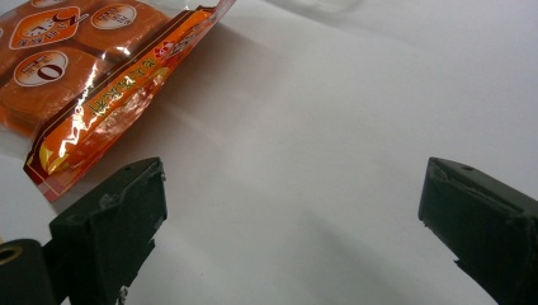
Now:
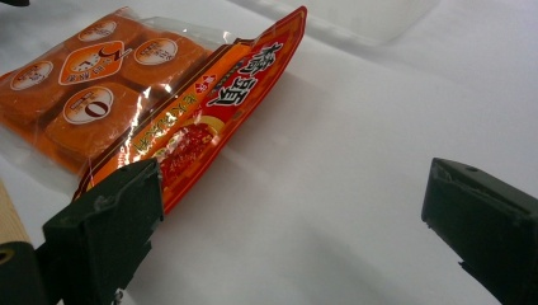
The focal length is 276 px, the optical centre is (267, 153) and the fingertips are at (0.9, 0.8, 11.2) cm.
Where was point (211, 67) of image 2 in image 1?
[171, 33]
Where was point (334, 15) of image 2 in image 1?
out of view
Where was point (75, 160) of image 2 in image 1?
[27, 123]
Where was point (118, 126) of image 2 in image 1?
[73, 88]
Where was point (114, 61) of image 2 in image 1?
[70, 26]
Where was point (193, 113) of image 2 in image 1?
[152, 77]
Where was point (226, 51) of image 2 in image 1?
[187, 17]
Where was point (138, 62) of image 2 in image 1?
[95, 27]
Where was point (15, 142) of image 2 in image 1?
out of view
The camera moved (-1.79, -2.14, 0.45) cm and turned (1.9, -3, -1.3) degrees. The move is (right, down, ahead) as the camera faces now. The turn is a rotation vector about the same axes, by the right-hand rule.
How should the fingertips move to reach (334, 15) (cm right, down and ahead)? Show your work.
Match in image 1: out of view, so can't triangulate
Depth by eye ≈ 26.8 cm
Right of the camera = (x - centre x) · depth / focal length = (334 - 267) · 26.8 / 276 = 6.5 cm
Down from the camera = (y - centre y) · depth / focal length = (15 - 153) · 26.8 / 276 = -13.4 cm
From the fingertips = (right, down, depth) - fingertips = (6.5, -13.4, 26.8) - (0.9, 0.8, 11.2) = (5.6, -14.2, 15.6) cm
Between the fingers? no
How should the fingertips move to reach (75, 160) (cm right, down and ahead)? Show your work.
Match in image 1: (27, 123)
Lens distortion: small
With the camera's turn undone = (27, 123) rotated by (-1.9, 3, 1.3) degrees = (53, 128)
Disparity in y = 128 - 160 = -32 px
Pixels from centre = 128 - 153 = -25 px
Depth = (focal length · move down - pixels from centre · move ahead) / disparity = (276 · (-2.14) - (-25) · 0.45) / (-32) = (-590.64 - (-11.25)) / (-32) = -579.39 / (-32) = 18.1 cm
Right of the camera = (x - centre x) · depth / focal length = (75 - 267) · 18.1 / 276 = -12.6 cm
Down from the camera = (y - centre y) · depth / focal length = (160 - 153) · 18.1 / 276 = 0.5 cm
From the fingertips = (right, down, depth) - fingertips = (-12.6, 0.5, 18.1) - (0.9, 0.8, 11.2) = (-13.5, -0.3, 6.9) cm
Between the fingers? no
